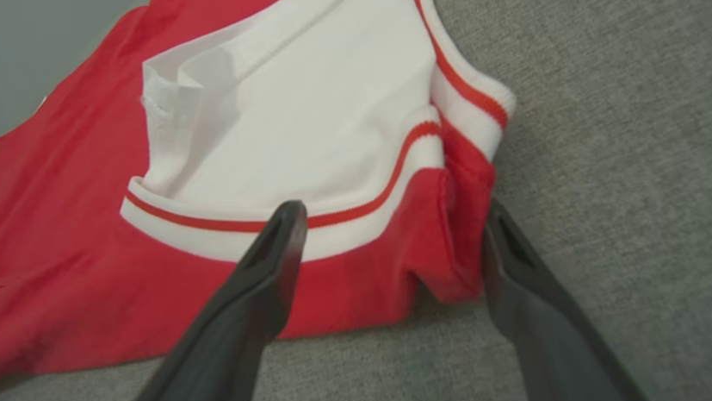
The depth of the surface at <541, 64> is 11.4 centimetres.
From where the picture was taken, the surface at <160, 209> is about 16.5 centimetres away.
When the surface at <562, 201> and the surface at <283, 392> are compared by distance to the camera, the closer is the surface at <562, 201>.
